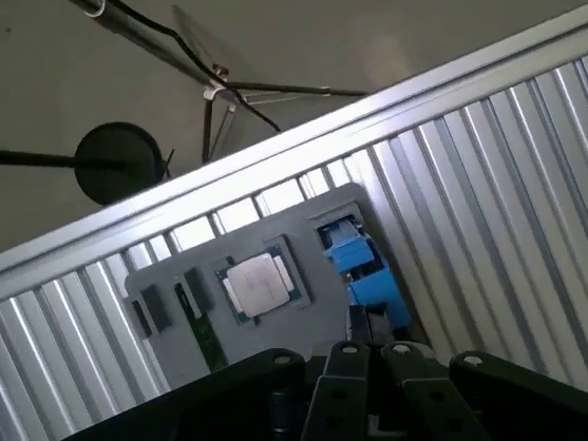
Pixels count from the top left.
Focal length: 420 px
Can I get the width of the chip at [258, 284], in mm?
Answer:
49 millimetres.
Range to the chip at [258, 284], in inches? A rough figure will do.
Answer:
13 inches.
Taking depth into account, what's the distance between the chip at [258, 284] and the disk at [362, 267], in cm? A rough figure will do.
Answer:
15 centimetres.
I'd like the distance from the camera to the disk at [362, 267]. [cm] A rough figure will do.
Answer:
20 centimetres.
